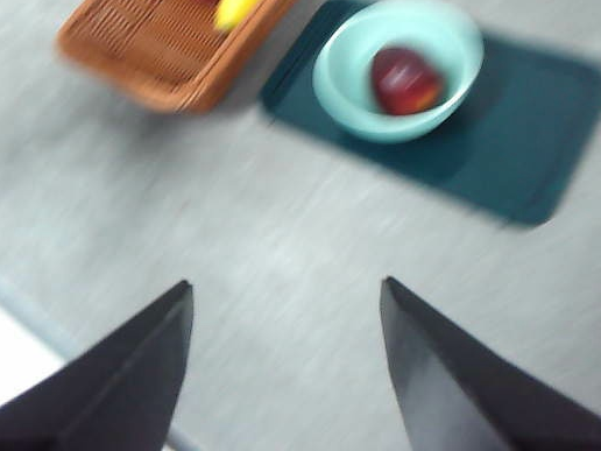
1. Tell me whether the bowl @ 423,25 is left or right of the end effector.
Right, that's it.
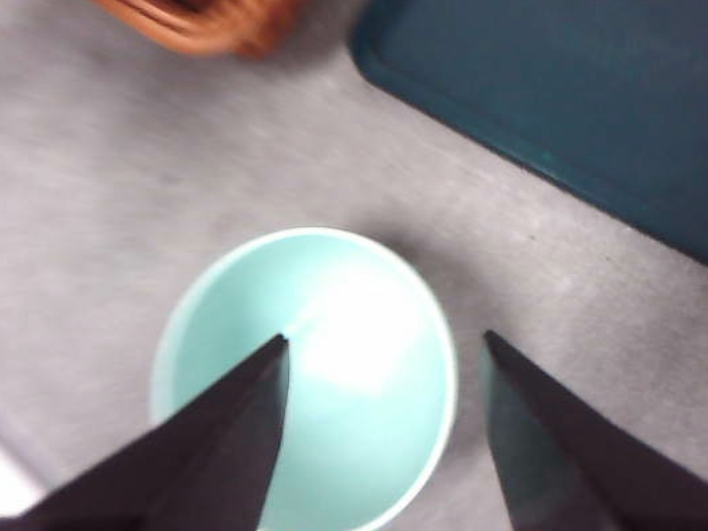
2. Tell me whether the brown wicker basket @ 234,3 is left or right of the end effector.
Left, that's it.
